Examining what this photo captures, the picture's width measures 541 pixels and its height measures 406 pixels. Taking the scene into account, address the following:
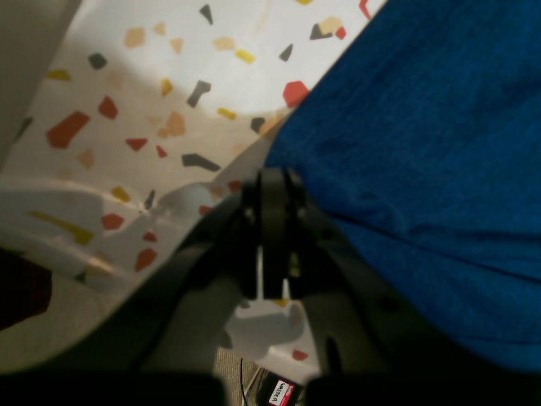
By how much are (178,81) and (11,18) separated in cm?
9.0

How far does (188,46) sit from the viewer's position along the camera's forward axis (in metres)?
0.154

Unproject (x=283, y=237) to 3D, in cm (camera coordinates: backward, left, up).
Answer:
(-9.9, -0.4, -1.1)

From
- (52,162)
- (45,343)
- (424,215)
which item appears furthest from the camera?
(45,343)

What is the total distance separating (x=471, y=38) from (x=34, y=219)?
0.790 feet

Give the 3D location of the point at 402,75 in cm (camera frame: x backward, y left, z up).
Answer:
(-16.7, -7.1, 6.9)

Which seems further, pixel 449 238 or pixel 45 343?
pixel 45 343

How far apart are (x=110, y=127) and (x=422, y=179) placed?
0.168 metres

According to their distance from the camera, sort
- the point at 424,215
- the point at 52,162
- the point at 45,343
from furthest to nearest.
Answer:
the point at 45,343, the point at 424,215, the point at 52,162

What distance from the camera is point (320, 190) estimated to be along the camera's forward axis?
16.5 centimetres

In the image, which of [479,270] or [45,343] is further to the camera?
[45,343]

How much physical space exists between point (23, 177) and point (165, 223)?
67 mm

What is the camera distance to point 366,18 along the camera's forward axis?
0.163 meters

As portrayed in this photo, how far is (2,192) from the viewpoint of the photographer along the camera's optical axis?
0.137m

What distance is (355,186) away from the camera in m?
0.168

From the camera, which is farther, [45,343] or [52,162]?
[45,343]

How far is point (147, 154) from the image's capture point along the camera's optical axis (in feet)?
0.513

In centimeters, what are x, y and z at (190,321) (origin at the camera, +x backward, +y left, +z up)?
(-7.0, 1.8, -2.7)

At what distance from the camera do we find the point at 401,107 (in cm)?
16.8

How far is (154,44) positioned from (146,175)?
0.211 feet

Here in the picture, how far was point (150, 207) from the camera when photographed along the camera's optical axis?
0.157 m

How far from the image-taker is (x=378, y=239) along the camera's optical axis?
0.566 ft

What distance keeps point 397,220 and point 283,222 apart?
9.7 cm
